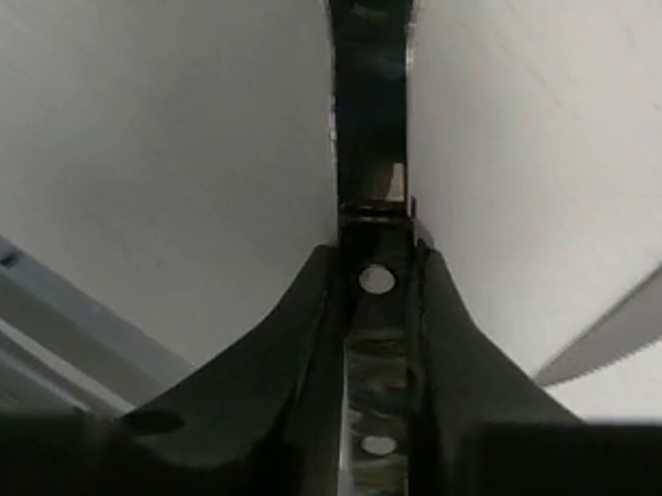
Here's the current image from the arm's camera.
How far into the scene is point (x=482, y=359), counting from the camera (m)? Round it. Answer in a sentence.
The depth of point (x=482, y=359) is 0.09 metres.

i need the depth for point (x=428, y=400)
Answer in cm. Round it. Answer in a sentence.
The estimated depth of point (x=428, y=400) from the camera is 8 centimetres.

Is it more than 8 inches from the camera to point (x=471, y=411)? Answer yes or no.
no

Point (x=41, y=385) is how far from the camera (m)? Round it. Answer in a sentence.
Relative to the camera, point (x=41, y=385) sits at a depth of 0.18 metres.

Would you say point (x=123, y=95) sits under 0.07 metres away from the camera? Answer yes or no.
no

